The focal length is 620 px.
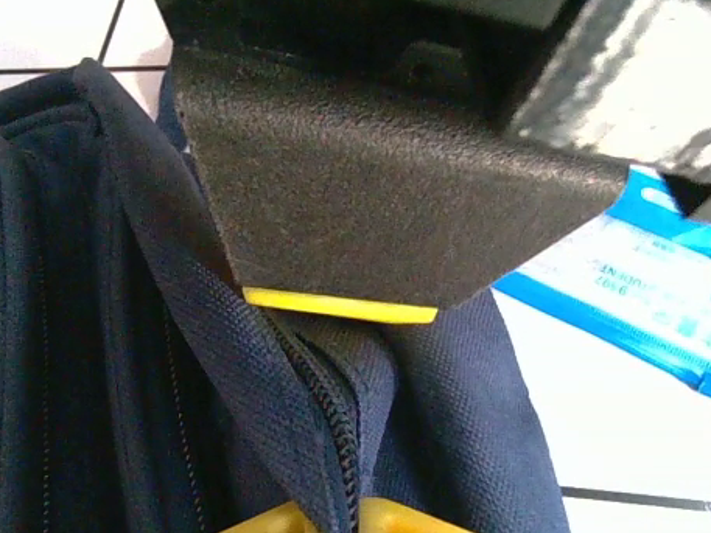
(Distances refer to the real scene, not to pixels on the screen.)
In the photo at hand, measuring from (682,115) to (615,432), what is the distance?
204mm

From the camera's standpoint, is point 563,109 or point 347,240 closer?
point 563,109

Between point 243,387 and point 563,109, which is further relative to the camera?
point 243,387

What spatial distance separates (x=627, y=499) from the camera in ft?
0.703

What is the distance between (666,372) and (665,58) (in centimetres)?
22.0

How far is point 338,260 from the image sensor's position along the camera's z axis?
0.081m

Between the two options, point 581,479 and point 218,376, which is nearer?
point 218,376

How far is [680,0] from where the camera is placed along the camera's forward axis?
39 mm

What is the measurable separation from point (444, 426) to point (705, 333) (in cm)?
17.5

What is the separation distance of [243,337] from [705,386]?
20.2 cm

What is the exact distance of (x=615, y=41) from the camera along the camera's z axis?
41 mm

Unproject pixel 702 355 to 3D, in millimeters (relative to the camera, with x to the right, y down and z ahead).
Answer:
(130, 34, 234)

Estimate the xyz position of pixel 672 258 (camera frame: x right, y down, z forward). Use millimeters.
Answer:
(127, -3, 253)

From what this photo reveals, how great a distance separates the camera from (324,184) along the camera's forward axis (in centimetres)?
6.4

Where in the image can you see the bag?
[21, 400]

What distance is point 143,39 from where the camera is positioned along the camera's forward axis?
348 millimetres

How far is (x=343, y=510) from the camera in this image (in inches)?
3.16

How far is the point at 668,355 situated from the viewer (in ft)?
0.773
